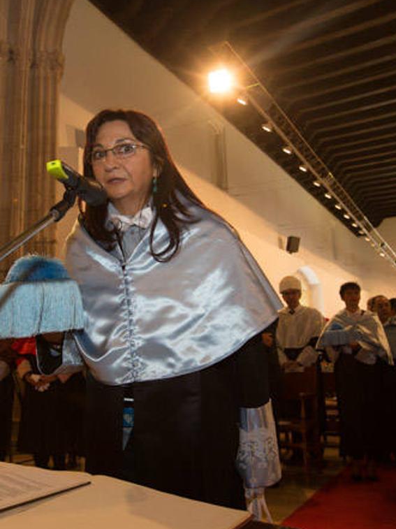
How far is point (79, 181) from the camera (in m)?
1.17
